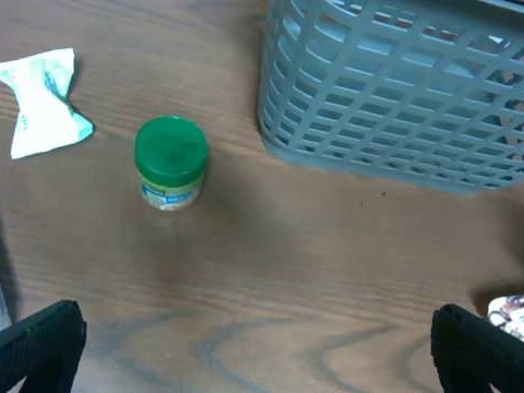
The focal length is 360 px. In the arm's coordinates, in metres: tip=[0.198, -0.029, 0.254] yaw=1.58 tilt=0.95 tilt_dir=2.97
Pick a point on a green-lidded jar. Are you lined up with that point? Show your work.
Green-lidded jar: pixel (170, 140)
Spot straight below the gripper: (186, 359)
Offset right in the picture ≈ -0.037 m
Offset up in the picture ≈ 0.181 m
Picture right, in the arm's axes = (cos(yaw), sin(yaw)) = (cos(1.58), sin(1.58)) = (-0.009, 1.000)
Picture up, in the arm's axes = (-sin(yaw), cos(yaw)) = (-1.000, -0.009)
Move = offset right * picture right + offset up * picture up = -0.037 * (-0.009, 1.000) + 0.181 * (-1.000, -0.009) = (-0.181, -0.039) m
Goal = tip + move = (0.198, -0.029) + (-0.181, -0.039) = (0.017, -0.068) m
Length of the move = sqrt((-0.181)^2 + (-0.039)^2) = 0.185 m
Lined up (within 0.02 m)? 0.185 >= 0.02, so no
